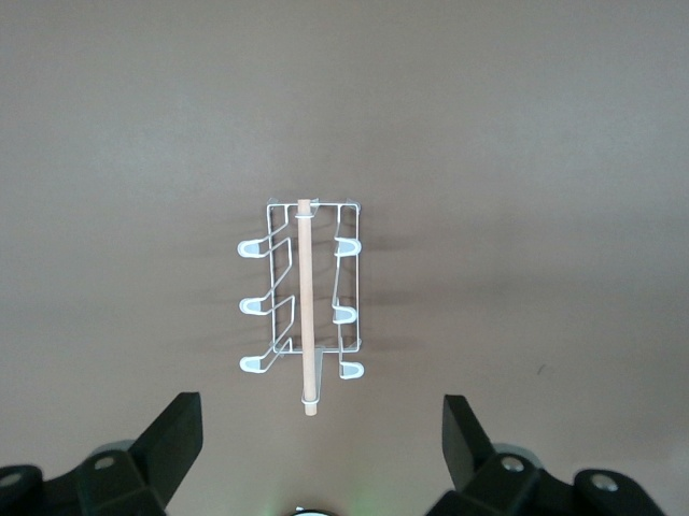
Find the depth of the spot at pixel x=233, y=291. I need it in m.
Approx. 0.637 m.
Distance of the spot at pixel x=628, y=383 from the lens (m)?
Approx. 0.676 m.
Find the real distance, not the image one, between the spot at pixel x=628, y=383 and the spot at pixel x=487, y=182. I need it in m.
Approx. 0.410 m.
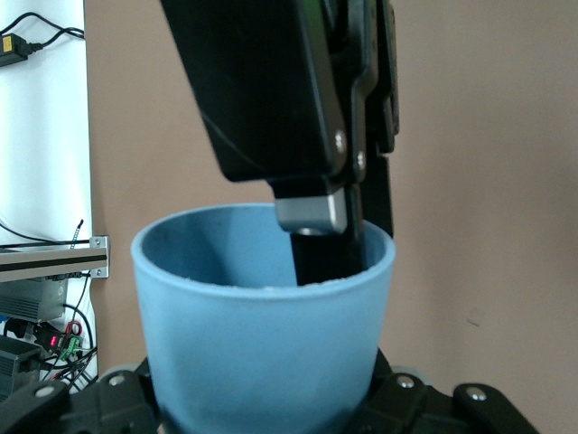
Find the depth of the spot at pixel x=550, y=297. I need it in m.
Approx. 0.508 m.
Distance of the spot at pixel x=117, y=262 from the lens (m)?
Approx. 0.668 m.
Find the real distance, not the image one, between the spot at pixel x=117, y=262 and the spot at pixel x=470, y=409. I need it in m.
Approx. 0.690 m.
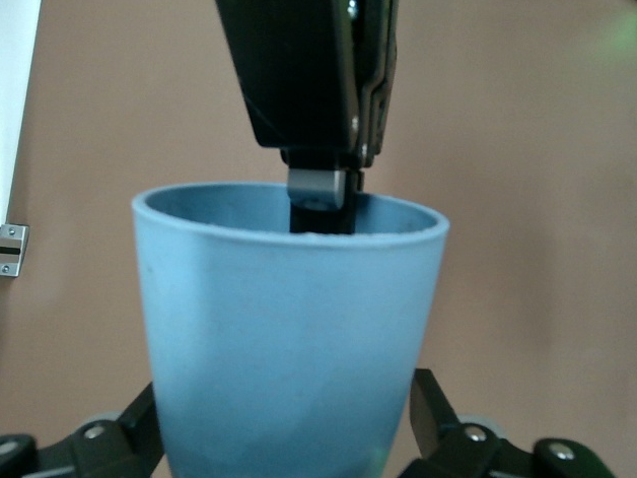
Find the depth of the spot at pixel x=508, y=55. I need it in m.
Approx. 0.601 m.
Distance of the spot at pixel x=195, y=69 from the lens (m)?
Approx. 0.624 m.
Find the real distance, not the image one, between the spot at pixel x=259, y=60 and the spot at pixel x=84, y=463. I need it in m.
Approx. 0.104 m.
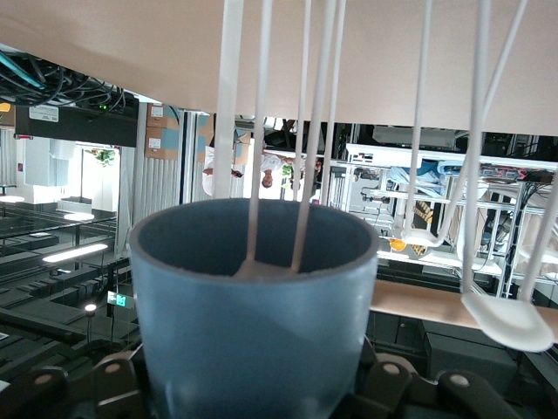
Find the depth of the spot at pixel x=249, y=342. I need it in m.
Approx. 0.080 m.
Distance of the spot at pixel x=396, y=49 from the lens (m)?
Approx. 0.311 m.
Find the real distance, not the image one, between the spot at pixel x=72, y=108 and the spot at pixel x=249, y=342. I need it in m.
Approx. 0.792 m.
